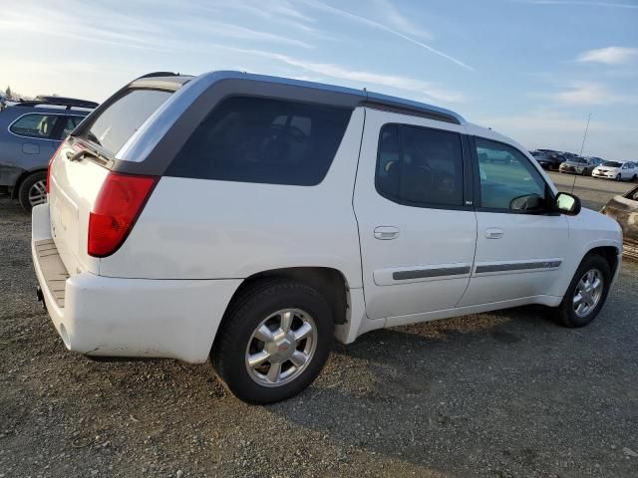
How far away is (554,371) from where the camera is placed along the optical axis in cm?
390

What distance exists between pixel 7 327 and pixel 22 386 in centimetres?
89

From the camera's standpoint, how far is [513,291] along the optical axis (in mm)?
4168

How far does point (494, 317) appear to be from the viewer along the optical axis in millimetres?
4973

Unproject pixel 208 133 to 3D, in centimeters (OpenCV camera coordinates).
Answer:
(-55, -52, 253)

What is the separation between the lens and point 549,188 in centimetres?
425

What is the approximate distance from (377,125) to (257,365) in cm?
160

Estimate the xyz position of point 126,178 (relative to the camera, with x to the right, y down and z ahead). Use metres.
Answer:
(-0.88, -0.28, 2.32)

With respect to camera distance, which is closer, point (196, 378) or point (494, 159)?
point (196, 378)

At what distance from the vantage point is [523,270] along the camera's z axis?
409cm

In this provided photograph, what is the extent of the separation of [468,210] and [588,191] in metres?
23.5

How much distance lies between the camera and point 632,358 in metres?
4.34

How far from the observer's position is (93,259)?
2.33m

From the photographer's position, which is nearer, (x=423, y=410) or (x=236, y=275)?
(x=236, y=275)

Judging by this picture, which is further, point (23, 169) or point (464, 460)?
point (23, 169)

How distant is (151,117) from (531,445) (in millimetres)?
2761

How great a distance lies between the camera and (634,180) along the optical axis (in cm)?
3709

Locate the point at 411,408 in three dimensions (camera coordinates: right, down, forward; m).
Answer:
(0.57, 1.05, 3.14)

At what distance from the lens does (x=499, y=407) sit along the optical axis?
129 inches

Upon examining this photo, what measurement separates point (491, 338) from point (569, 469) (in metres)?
1.76

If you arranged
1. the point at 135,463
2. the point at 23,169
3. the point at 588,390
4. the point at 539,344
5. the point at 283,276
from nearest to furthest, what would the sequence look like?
the point at 135,463 → the point at 283,276 → the point at 588,390 → the point at 539,344 → the point at 23,169

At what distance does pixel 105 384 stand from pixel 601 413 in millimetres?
3178

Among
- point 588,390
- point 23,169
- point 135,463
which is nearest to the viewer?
point 135,463
